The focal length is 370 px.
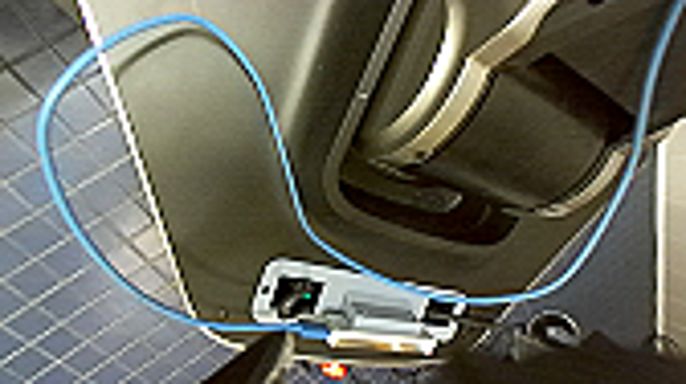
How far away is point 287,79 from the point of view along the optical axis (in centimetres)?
25.2

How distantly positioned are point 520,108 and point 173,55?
0.209 m

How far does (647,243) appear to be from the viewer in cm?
121.0

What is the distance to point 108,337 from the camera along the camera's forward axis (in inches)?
24.31

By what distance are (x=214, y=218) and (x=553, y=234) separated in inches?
14.34

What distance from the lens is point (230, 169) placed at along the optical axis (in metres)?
0.253

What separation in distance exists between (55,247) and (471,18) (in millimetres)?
620

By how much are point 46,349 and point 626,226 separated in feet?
4.836

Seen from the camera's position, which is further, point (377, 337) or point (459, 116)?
point (377, 337)

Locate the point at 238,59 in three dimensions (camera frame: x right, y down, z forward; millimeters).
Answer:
(-63, -92, 236)

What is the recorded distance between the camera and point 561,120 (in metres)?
0.228

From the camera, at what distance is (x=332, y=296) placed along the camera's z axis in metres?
0.310

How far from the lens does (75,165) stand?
511 mm

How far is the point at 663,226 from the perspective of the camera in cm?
119.4

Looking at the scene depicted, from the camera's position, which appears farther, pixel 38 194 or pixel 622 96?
pixel 38 194

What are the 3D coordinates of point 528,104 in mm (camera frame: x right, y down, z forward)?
(112, -57, 213)

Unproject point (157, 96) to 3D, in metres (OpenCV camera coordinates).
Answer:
(-0.110, -0.064, 0.223)

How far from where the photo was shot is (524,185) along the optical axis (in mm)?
256

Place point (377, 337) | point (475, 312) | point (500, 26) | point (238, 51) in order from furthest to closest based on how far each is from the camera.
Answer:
point (475, 312), point (377, 337), point (238, 51), point (500, 26)

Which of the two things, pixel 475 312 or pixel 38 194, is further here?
pixel 38 194

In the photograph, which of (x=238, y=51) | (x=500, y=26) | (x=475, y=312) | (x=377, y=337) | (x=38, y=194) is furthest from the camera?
(x=38, y=194)

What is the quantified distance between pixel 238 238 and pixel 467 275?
23.8cm
